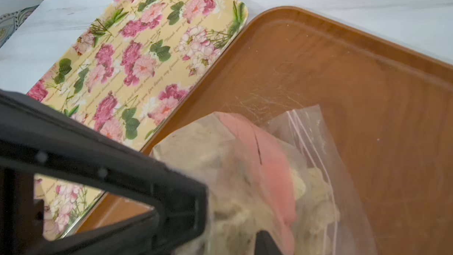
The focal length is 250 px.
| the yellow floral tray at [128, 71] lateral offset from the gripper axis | 106 mm to the left |
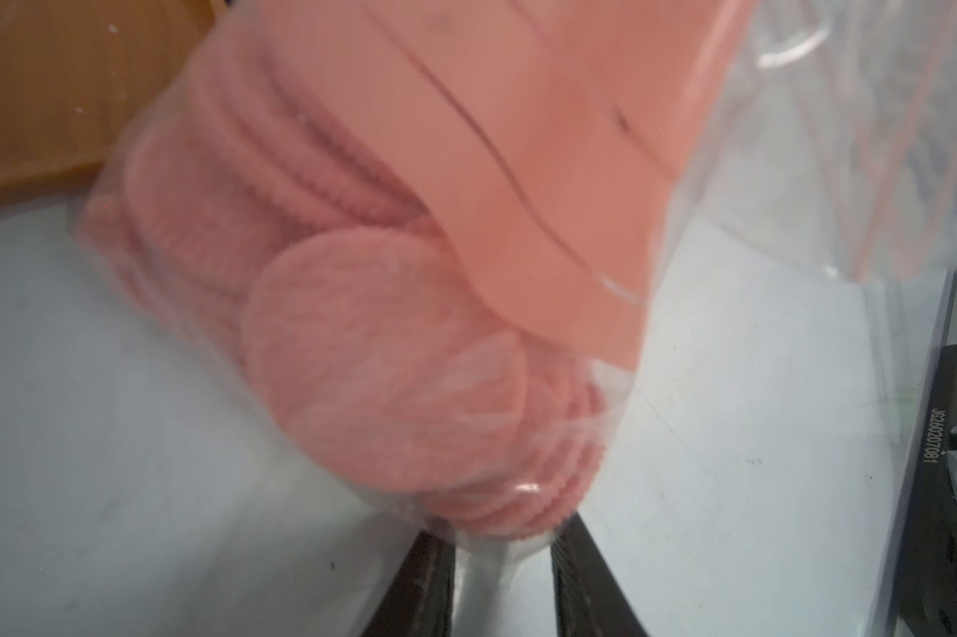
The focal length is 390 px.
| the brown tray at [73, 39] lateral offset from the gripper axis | 96 mm to the left |
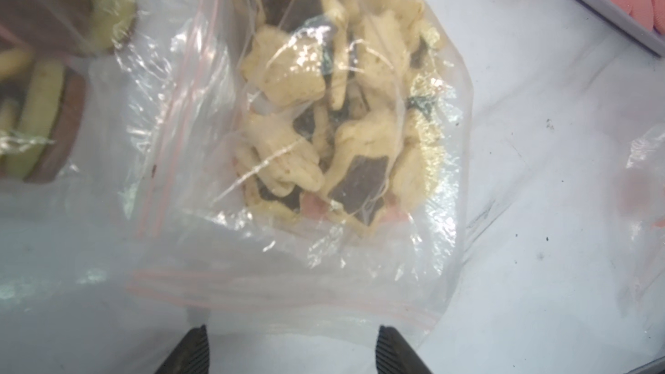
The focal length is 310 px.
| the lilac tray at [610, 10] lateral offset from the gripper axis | 246 mm to the right |
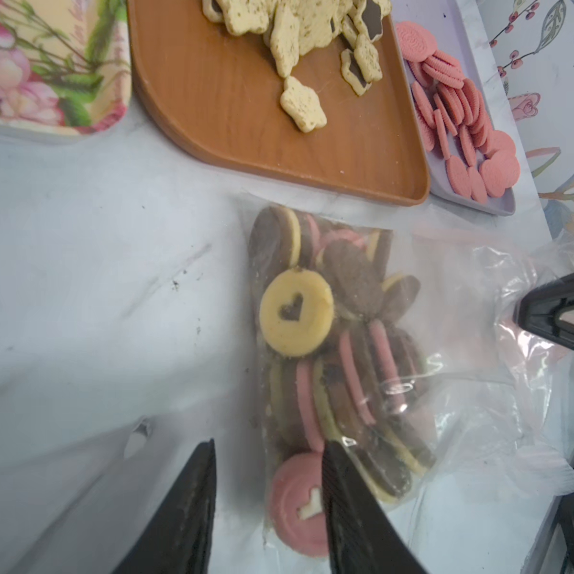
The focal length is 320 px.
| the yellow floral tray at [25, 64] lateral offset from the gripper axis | 80 mm to the left |
